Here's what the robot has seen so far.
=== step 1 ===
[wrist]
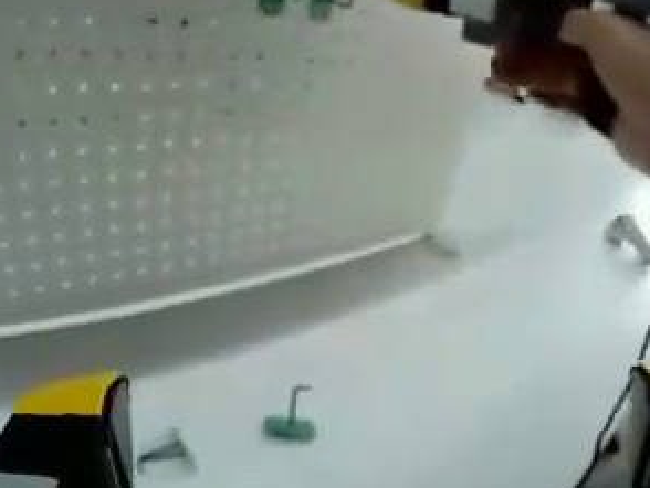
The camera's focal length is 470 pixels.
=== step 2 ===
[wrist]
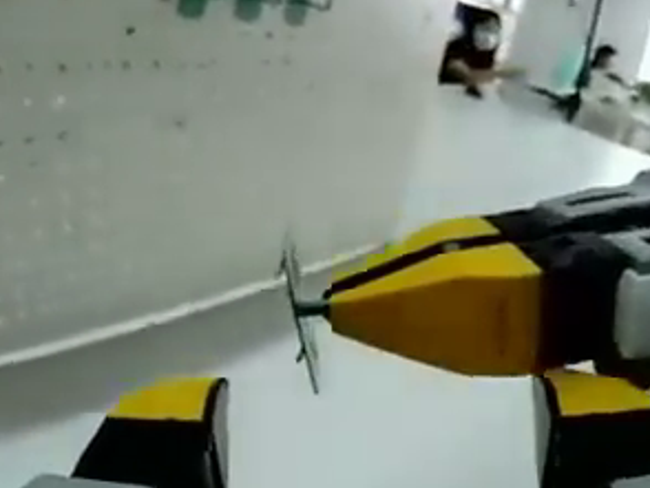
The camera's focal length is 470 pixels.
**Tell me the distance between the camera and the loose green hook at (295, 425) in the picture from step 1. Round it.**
approx. 37 centimetres

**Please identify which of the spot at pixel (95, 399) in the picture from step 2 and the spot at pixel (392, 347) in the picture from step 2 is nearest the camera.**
the spot at pixel (392, 347) in the picture from step 2

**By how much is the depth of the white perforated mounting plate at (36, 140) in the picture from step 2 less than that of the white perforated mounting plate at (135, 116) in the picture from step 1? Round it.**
5 centimetres

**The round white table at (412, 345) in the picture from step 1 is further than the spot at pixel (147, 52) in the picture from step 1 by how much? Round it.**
approx. 17 centimetres

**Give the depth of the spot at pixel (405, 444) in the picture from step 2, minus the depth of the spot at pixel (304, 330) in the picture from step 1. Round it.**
-11 centimetres

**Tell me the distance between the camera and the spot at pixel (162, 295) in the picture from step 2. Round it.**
approx. 45 centimetres

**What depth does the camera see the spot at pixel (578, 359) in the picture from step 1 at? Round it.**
approx. 50 centimetres

